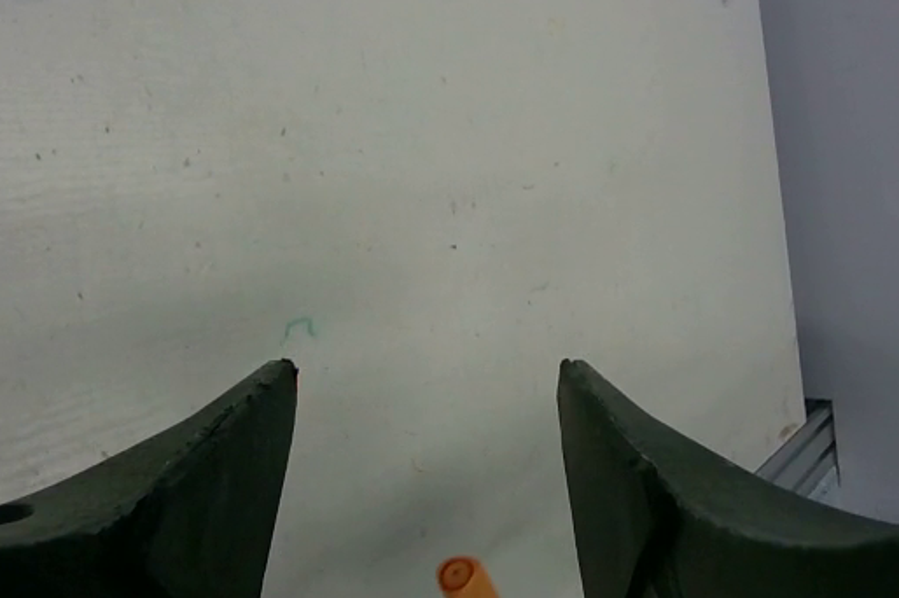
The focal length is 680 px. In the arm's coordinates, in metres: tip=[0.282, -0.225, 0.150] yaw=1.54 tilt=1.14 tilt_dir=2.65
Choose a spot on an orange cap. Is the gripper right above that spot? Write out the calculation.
Orange cap: at (469, 591)
Spot straight below the gripper: (180, 357)
Error right in the image ≈ 0.023 m
Error up in the image ≈ -0.055 m
Image right, in the arm's axes = (cos(yaw), sin(yaw)) = (cos(1.54), sin(1.54)) = (0.031, 1.000)
Image up, in the arm's axes = (-sin(yaw), cos(yaw)) = (-1.000, 0.031)
Move = error right * image right + error up * image up = 0.023 * (0.031, 1.000) + (-0.055) * (-1.000, 0.031) = (0.056, 0.021) m
Goal = tip + move = (0.282, -0.225) + (0.056, 0.021) = (0.338, -0.204) m
Length of the move = sqrt(0.056^2 + 0.021^2) = 0.060 m
Lined up (within 0.02 m)? 0.060 >= 0.02, so no
